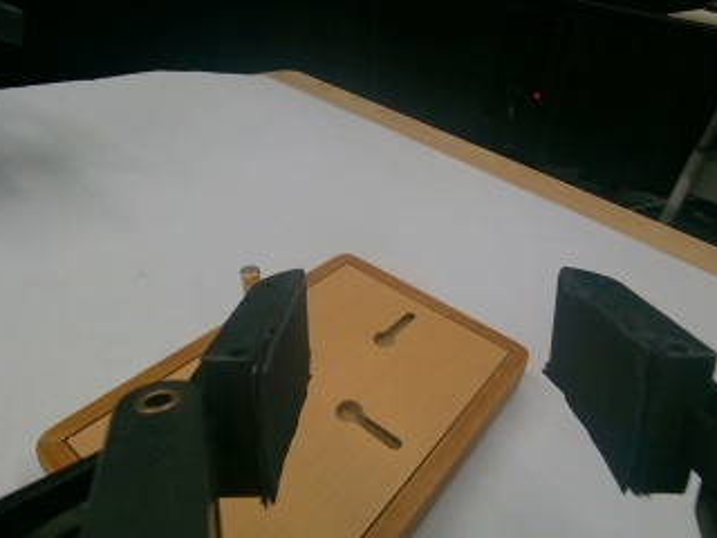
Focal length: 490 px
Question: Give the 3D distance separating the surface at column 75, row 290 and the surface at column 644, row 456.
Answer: 28.5cm

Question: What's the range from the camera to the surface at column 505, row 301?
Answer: 29.8cm

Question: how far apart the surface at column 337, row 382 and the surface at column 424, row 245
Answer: 15.7cm

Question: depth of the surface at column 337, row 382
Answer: 20.9cm

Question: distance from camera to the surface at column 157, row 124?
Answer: 46.2cm

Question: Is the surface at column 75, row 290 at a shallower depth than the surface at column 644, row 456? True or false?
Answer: False

